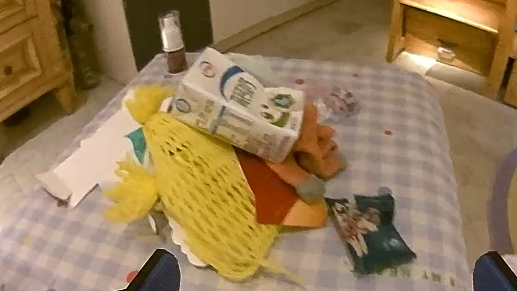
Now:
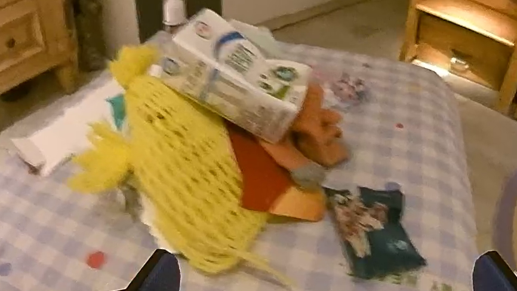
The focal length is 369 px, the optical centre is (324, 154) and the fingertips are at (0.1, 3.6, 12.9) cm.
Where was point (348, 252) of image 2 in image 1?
[350, 252]
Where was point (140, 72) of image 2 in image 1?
[155, 110]
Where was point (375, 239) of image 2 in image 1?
[371, 240]
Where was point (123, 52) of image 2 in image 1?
[136, 91]
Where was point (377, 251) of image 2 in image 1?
[374, 250]
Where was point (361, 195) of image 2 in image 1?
[357, 203]
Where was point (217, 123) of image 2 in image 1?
[229, 151]
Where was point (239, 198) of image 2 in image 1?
[254, 214]
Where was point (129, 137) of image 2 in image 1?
[152, 169]
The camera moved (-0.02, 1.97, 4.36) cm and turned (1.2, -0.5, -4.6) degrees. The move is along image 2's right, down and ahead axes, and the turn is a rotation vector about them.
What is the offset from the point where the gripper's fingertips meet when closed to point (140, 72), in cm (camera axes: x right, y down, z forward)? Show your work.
Same point in image 1: (155, 110)
Lens distortion: too large to triangulate
Depth ≈ 25.3 cm
Right of the camera ≈ -14.1 cm
Down from the camera ≈ -6.2 cm
From the fingertips = (right, down, depth) - fingertips = (-14.1, -6.2, 25.3) - (0.1, 3.6, 12.9) = (-14.2, -9.8, 12.4) cm
Is that point where the fingertips would close? no
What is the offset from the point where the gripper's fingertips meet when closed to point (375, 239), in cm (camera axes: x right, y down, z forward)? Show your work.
Same point in image 1: (371, 240)
Lens distortion: small
With the camera's turn undone = (371, 240) rotated by (-1.2, 0.5, 4.6) degrees = (367, 252)
Disparity in y = 252 - 239 = 13 px
Pixels from centre = 252 - 154 = 98 px
Depth = (focal length × move down - pixels from centre × move ahead) / disparity = (369 × 1.97 - 98 × 4.36) / 13 = (726.93 - 427.28) / 13 = 299.65 / 13 = 23.0 cm
Right of the camera ≈ 3.2 cm
Down from the camera ≈ 5.5 cm
From the fingertips = (right, down, depth) - fingertips = (3.2, 5.5, 23.0) - (0.1, 3.6, 12.9) = (3.1, 1.9, 10.1) cm
Is that point where the fingertips would close? no
